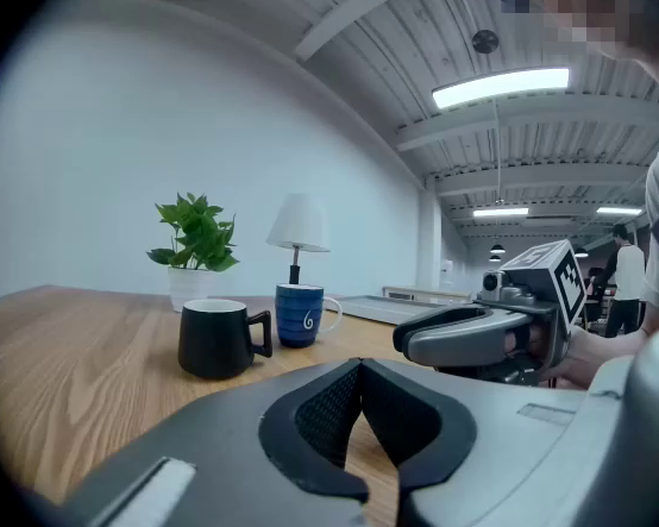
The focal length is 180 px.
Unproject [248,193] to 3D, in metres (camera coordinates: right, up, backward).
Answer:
(-0.498, 0.420, -1.015)

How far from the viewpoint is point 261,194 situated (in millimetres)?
1066

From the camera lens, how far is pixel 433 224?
2766 mm

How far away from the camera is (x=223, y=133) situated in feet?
2.836

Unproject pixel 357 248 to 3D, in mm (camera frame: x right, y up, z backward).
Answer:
(273, 153, -1739)

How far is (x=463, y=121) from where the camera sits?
1.356 meters

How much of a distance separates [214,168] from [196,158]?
0.112 m

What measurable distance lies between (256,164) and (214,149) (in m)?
0.268

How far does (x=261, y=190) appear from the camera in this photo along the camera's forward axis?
106.6 cm

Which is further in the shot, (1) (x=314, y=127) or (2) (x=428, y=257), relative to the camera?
(2) (x=428, y=257)

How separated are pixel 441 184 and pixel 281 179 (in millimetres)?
3222

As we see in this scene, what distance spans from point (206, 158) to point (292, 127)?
0.703 m

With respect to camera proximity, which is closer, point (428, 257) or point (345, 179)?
point (345, 179)

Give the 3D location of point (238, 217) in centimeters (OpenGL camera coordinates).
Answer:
(-53.6, 26.9, -99.7)

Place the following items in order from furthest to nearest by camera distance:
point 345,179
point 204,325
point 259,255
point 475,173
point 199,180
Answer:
point 475,173 > point 345,179 > point 259,255 > point 199,180 > point 204,325

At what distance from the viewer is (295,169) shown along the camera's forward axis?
4.026 ft

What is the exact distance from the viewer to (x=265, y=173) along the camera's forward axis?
1.080 meters

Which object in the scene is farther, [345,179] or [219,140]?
[345,179]

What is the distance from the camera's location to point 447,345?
0.102 m

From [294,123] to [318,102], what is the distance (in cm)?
45.2

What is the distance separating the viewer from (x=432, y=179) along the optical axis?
9.286ft

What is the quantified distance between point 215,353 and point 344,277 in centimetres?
149.9

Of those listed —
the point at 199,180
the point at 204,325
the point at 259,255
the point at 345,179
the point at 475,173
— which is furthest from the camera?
the point at 475,173
